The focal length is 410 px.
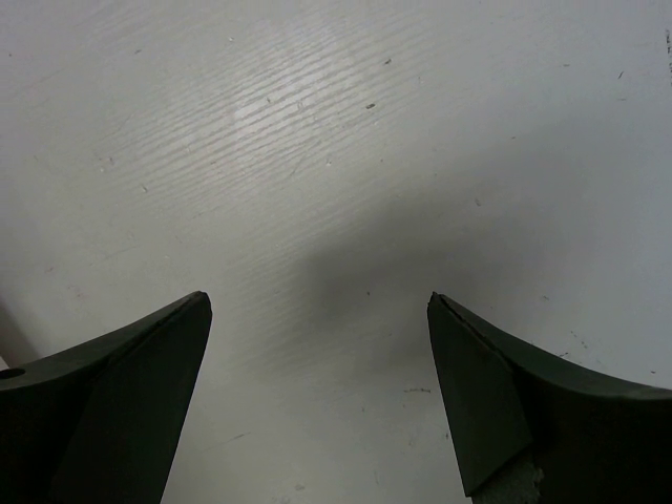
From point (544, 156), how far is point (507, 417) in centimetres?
16.4

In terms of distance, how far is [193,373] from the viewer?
13.4 cm

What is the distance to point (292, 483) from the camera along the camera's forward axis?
0.863 feet

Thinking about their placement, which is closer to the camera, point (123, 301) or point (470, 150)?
point (470, 150)

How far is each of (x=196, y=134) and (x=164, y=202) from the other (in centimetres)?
4.1

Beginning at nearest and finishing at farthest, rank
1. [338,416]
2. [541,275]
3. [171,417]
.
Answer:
[171,417] → [541,275] → [338,416]

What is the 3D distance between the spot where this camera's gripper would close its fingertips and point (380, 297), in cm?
8.5

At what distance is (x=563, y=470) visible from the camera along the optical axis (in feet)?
0.214

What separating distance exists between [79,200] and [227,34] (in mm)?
119

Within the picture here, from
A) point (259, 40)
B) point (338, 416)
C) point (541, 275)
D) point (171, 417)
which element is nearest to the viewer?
point (171, 417)

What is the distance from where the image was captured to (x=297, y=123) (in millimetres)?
208

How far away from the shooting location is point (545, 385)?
7.1 cm

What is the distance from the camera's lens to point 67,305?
0.785ft

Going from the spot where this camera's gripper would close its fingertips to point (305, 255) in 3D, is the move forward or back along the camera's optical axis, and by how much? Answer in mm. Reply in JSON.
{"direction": "forward", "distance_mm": 75}

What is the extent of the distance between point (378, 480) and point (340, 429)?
0.044 m

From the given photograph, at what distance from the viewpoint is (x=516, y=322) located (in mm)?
228

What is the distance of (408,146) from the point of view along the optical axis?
0.682 ft

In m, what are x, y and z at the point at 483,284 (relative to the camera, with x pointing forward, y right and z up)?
(0.224, 0.080, -0.014)

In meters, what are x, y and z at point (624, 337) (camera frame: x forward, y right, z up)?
(0.227, 0.161, -0.044)

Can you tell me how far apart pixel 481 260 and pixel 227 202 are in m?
0.140

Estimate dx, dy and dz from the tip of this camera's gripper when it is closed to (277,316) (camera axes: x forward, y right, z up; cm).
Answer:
(8.5, -2.7, -1.7)

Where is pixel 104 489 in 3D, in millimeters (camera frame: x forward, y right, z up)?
(84, -48, -48)

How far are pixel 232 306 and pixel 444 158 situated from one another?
14.1cm

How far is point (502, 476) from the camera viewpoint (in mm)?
86

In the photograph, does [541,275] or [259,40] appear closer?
[259,40]

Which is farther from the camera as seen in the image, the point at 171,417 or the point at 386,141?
the point at 386,141

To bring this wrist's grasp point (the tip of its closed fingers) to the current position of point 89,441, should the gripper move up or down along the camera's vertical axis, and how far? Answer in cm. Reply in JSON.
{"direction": "down", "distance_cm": 1.8}
